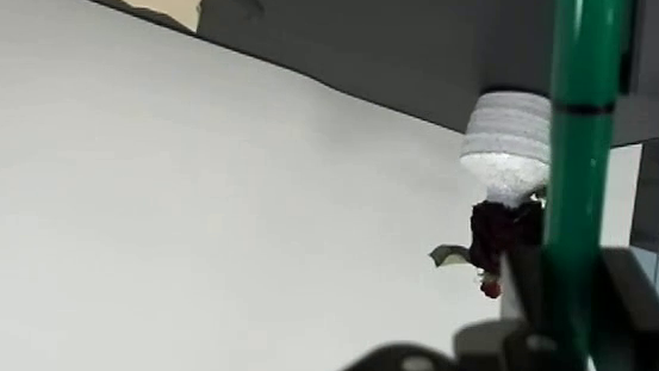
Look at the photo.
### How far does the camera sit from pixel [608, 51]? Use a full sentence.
The range from the camera to pixel [608, 51] is 14.0 cm.

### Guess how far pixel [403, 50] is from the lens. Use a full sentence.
The picture puts pixel [403, 50] at a depth of 59.2 cm.

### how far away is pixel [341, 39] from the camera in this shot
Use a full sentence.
The camera is separated from pixel [341, 39] by 59.8 cm.

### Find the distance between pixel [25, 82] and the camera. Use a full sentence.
The camera depth at pixel [25, 82] is 67.0 cm.

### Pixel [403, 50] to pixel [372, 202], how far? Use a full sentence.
The direct distance between pixel [403, 50] and pixel [372, 202] works out to 23.1 cm.

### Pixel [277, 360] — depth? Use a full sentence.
From the look of it, pixel [277, 360] is 76.4 cm from the camera.

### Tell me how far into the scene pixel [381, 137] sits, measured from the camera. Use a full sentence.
From where the picture was taken, pixel [381, 137] is about 79.7 cm away.

